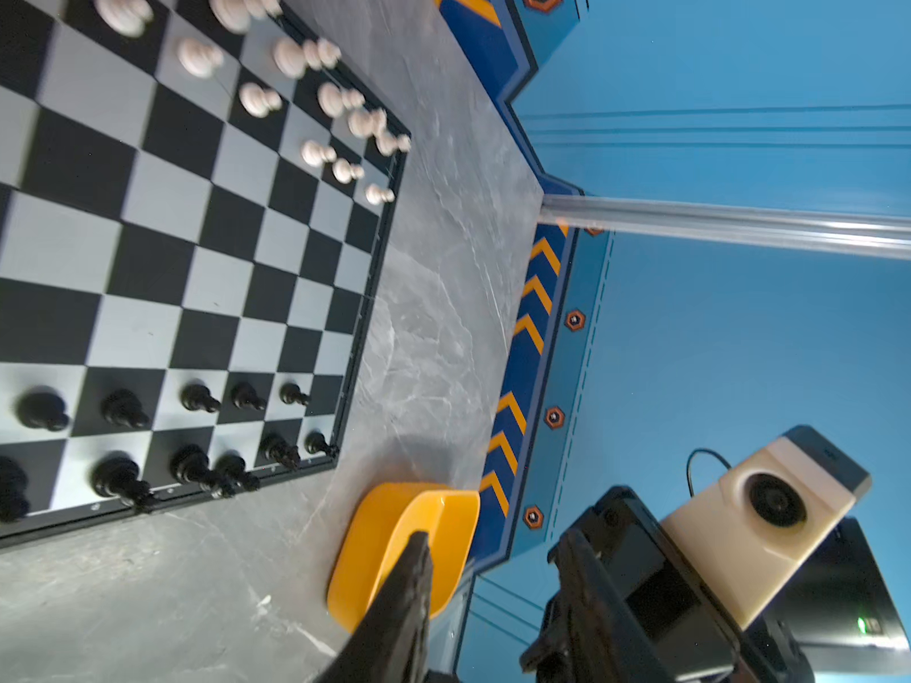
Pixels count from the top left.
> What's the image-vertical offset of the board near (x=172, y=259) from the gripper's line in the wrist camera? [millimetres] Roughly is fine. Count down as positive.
-24
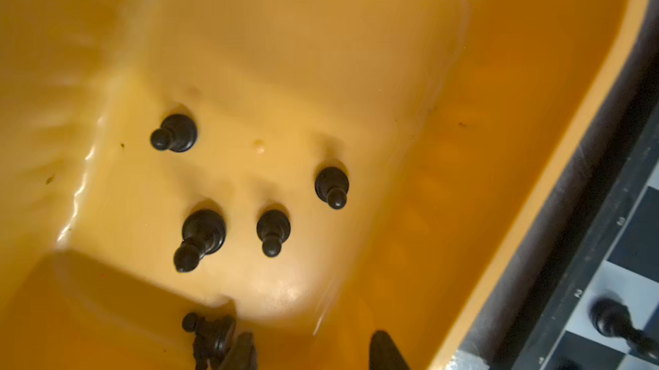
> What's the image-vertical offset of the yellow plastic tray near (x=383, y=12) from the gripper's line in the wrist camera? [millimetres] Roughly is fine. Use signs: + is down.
-72
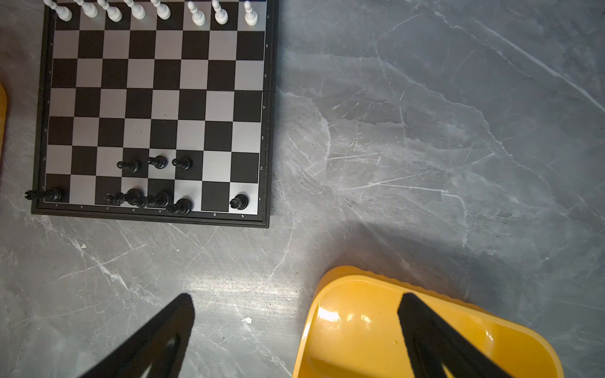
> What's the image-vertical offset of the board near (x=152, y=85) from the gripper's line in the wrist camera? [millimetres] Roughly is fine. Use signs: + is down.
-69
